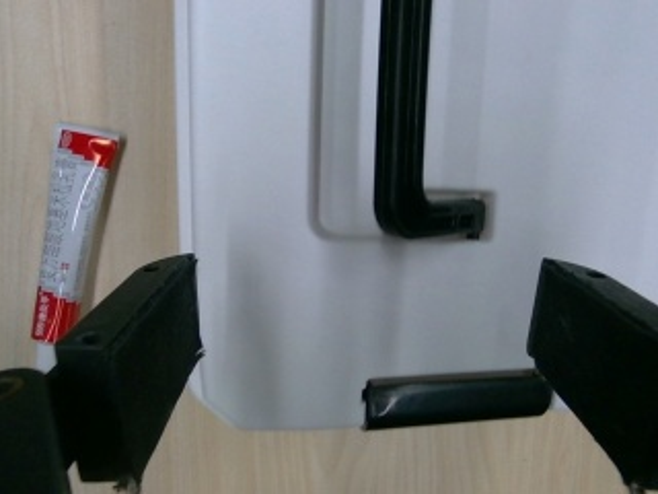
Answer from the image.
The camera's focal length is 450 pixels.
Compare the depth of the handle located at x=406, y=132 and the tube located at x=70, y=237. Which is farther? the tube
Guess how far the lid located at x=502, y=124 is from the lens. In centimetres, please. 14.0cm
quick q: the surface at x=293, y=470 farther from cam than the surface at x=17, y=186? yes
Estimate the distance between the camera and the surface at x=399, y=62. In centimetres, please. 11.9cm
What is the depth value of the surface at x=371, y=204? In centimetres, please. 13.3cm
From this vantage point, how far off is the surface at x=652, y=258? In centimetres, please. 15.4cm
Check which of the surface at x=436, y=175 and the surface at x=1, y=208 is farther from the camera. the surface at x=1, y=208
